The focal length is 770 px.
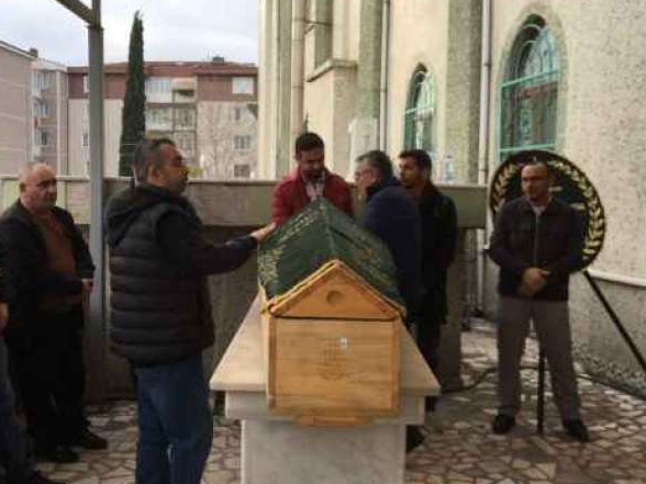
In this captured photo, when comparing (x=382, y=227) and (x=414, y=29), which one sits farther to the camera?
(x=414, y=29)

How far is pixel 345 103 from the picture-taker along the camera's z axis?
16.2 meters

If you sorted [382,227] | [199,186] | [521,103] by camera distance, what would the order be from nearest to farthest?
1. [382,227]
2. [199,186]
3. [521,103]

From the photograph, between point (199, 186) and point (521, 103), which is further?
point (521, 103)

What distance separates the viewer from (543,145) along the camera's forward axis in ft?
28.2

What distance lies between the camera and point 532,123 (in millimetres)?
8940

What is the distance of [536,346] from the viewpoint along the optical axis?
7951 millimetres

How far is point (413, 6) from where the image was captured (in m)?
12.6

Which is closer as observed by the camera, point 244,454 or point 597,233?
point 244,454

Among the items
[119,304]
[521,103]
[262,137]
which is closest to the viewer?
[119,304]

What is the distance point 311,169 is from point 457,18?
6813mm

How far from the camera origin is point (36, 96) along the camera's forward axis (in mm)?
60243

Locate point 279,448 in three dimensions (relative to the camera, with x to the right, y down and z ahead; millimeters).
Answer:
(-137, 647, 2423)

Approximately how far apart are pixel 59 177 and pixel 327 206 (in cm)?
311

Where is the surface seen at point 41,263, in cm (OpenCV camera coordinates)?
(-165, 13, 446)

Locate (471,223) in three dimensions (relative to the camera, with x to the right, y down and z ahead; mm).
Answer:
(1183, -149, 6168)

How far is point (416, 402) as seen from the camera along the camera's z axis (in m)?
2.35

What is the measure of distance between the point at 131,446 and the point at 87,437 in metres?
0.29

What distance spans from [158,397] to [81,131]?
66192 millimetres

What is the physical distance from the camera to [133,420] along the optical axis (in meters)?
5.51

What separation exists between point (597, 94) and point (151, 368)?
528cm

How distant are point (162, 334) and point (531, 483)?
2444mm

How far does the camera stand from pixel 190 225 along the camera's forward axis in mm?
3220
